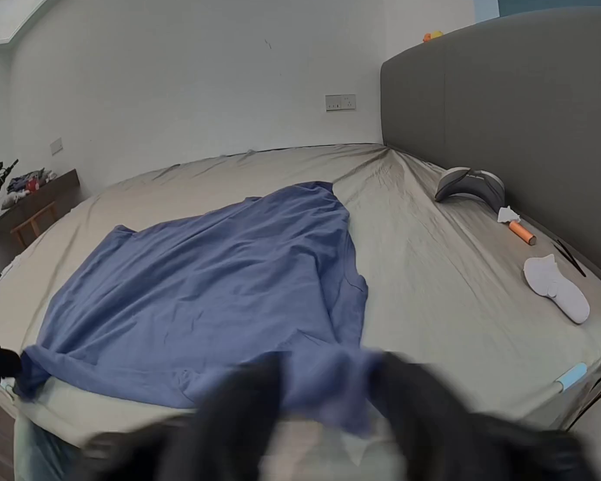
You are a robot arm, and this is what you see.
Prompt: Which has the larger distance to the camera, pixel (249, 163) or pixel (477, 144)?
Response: I'd go with pixel (249, 163).

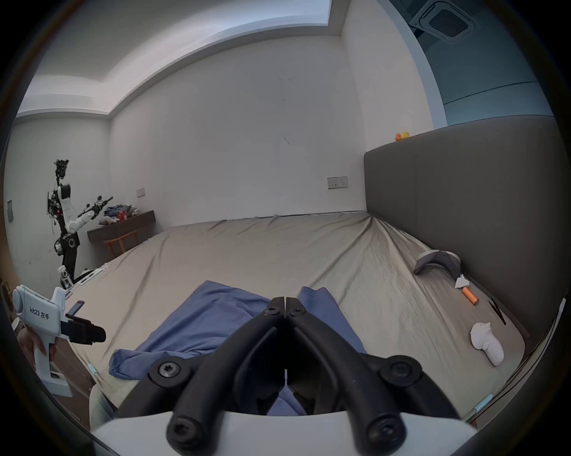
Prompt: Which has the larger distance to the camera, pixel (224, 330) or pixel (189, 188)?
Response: I'd go with pixel (189, 188).

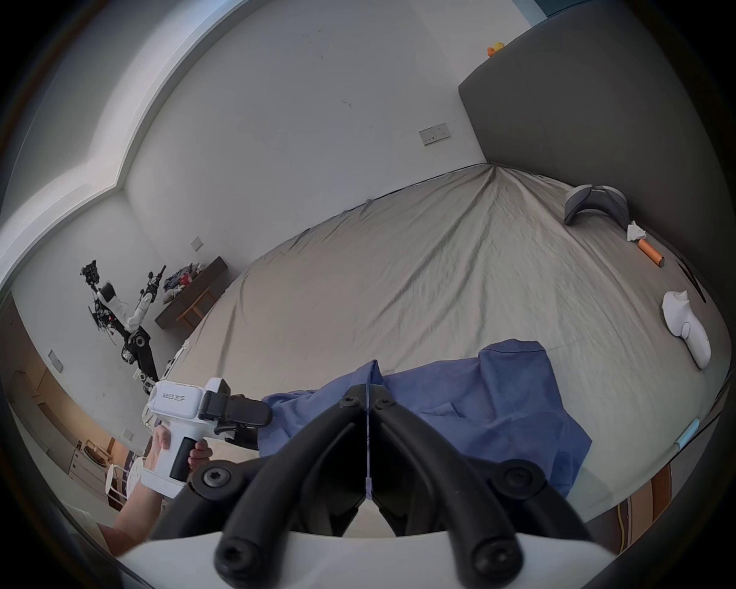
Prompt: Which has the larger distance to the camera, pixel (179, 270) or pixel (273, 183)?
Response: I'd go with pixel (179, 270).

